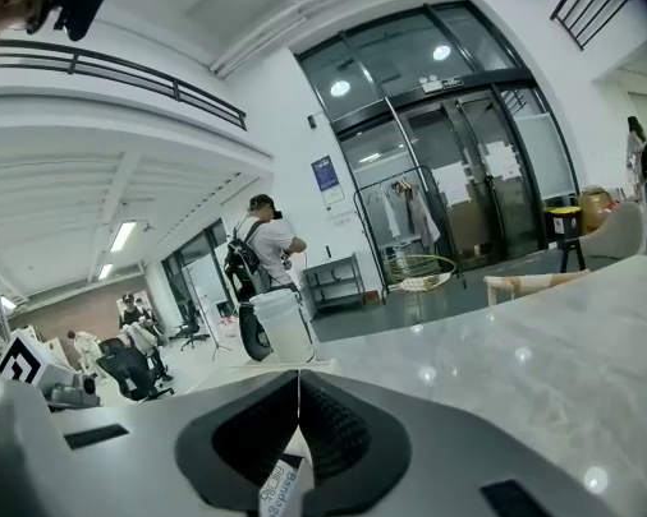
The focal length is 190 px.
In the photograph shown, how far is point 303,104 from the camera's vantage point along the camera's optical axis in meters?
2.635

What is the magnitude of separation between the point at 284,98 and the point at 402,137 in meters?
1.942

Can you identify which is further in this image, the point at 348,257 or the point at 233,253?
the point at 348,257

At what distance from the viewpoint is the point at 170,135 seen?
135.0 centimetres

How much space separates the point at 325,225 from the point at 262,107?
7.752ft

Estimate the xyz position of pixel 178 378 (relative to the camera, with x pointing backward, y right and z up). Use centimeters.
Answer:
(-218.6, -226.1, -187.4)

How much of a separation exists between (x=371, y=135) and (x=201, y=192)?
2.992m

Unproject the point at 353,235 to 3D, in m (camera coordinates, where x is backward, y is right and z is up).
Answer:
(-2.707, 0.420, 0.323)

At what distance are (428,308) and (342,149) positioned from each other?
2.411 m

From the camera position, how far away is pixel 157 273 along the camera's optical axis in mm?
3875

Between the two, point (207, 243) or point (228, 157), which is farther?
point (207, 243)

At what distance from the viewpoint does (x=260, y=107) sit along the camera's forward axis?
2.822 m

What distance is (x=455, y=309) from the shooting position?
1754 millimetres

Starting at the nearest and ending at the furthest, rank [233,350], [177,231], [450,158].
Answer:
[450,158] → [233,350] → [177,231]

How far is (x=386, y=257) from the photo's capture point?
281.1cm

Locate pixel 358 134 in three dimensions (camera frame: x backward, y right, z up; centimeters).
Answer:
(-273.3, 56.4, 188.9)

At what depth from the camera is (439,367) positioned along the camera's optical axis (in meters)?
0.266

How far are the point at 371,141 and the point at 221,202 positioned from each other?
9.084ft

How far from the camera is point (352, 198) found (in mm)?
2658

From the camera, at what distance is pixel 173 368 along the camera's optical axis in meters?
2.566

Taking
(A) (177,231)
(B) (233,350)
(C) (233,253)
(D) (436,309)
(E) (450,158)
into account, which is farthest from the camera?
(A) (177,231)

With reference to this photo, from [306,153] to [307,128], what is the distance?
1.370ft
